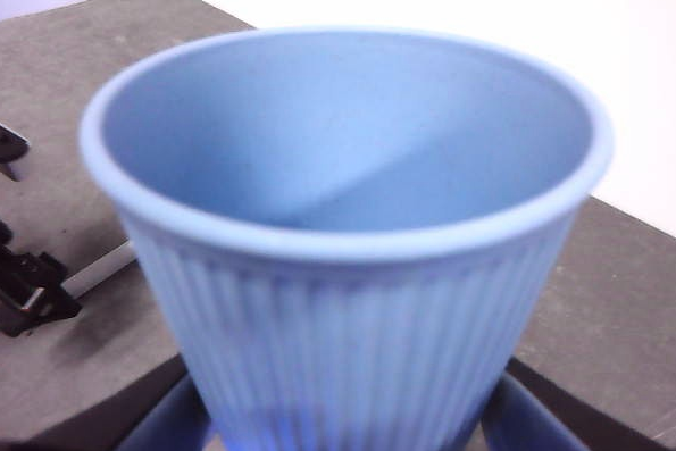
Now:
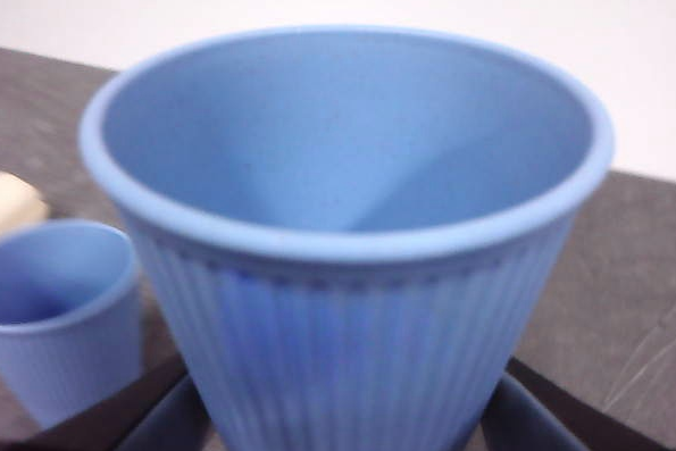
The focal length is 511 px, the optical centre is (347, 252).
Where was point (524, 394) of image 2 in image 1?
on the gripper
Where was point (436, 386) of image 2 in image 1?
moved
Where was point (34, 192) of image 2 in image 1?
hidden
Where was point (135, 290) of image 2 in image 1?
hidden
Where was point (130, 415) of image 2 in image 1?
on the gripper
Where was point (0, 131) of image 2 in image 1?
hidden
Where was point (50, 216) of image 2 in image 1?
hidden
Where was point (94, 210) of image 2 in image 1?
hidden
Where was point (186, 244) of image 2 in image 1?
on the gripper
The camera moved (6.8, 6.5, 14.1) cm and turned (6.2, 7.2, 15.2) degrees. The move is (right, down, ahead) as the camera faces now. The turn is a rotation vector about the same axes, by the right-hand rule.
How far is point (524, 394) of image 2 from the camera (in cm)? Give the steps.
In image 1: it moves with the camera, so can't triangulate
Depth by eye: about 10.0 cm
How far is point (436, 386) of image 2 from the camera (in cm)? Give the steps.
In image 1: it moved, so can't triangulate
Depth by eye: about 7.2 cm
